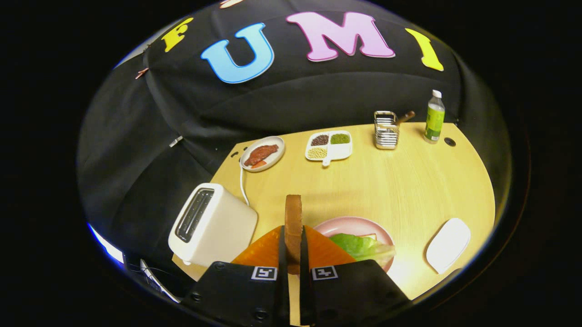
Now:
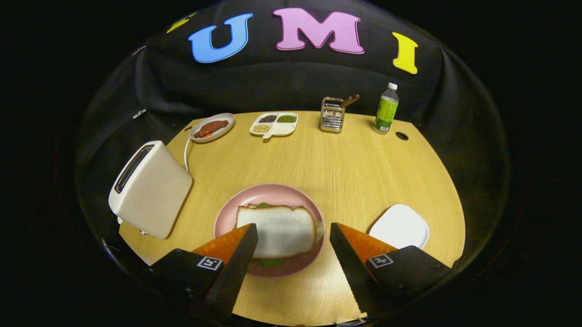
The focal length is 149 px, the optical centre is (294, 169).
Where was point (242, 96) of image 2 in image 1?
[284, 116]
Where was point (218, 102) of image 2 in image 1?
[260, 123]
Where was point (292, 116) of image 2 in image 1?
[344, 134]
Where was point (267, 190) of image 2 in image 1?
[339, 223]
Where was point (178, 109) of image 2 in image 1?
[217, 133]
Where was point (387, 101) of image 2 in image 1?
[435, 111]
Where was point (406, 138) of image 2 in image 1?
[454, 143]
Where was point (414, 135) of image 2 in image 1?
[460, 139]
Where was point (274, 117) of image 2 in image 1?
[326, 137]
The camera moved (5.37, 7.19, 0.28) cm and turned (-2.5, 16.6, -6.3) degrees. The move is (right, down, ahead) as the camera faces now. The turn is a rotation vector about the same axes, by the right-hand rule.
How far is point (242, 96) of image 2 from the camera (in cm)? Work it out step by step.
In image 1: (284, 116)
Lens distortion: too large to triangulate
Estimated depth ≈ 58.6 cm
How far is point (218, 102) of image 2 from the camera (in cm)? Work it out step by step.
In image 1: (260, 123)
Lens distortion: too large to triangulate
Estimated depth ≈ 60.4 cm
